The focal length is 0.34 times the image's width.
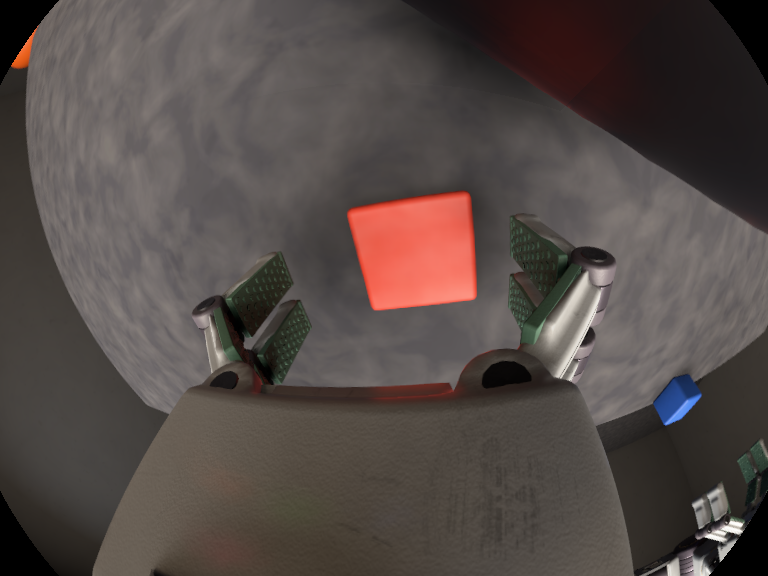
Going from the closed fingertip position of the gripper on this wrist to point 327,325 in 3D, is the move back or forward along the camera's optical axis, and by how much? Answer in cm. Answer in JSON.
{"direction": "forward", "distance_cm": 6.6}

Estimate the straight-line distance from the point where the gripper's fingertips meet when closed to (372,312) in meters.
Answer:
0.060

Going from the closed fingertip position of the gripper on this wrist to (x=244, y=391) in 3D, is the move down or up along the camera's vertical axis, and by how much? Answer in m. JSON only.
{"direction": "down", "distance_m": 0.026}

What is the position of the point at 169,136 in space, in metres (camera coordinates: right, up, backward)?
(-0.160, 0.113, -0.125)

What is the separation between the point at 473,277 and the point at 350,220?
80 mm

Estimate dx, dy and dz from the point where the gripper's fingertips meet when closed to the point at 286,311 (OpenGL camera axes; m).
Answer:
(-0.058, -0.017, -0.003)

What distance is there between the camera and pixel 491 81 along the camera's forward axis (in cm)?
9.9

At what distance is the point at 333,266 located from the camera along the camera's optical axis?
16.8cm

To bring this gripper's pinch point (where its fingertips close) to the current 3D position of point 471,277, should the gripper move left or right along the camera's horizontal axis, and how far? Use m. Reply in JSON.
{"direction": "right", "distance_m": 0.046}

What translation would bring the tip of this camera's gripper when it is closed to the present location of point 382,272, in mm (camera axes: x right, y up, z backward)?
(-8, 5, -28)

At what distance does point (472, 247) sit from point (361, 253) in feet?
0.212

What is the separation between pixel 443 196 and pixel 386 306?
0.078 m

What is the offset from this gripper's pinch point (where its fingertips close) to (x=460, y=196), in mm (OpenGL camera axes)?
(34, 44, 0)

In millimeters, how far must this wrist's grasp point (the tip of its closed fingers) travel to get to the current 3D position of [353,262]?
46

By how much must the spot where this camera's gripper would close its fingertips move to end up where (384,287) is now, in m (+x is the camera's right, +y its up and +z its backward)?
(-0.007, -0.004, -0.033)

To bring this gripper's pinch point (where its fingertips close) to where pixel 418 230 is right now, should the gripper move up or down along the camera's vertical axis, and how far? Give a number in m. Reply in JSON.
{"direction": "up", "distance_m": 0.027}

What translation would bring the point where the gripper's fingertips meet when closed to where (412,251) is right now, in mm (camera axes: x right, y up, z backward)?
(9, 16, -19)

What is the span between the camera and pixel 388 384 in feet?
0.732

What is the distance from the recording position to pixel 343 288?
0.176 meters

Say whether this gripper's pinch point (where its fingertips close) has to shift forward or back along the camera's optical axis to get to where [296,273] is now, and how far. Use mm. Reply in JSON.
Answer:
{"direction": "forward", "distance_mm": 45}
